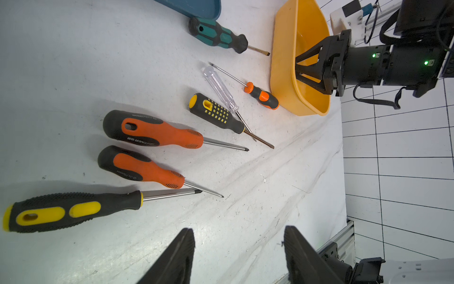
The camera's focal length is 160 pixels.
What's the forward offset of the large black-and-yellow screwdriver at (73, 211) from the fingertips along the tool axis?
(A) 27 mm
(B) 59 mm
(A)
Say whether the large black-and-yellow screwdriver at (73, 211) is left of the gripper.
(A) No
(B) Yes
(B)
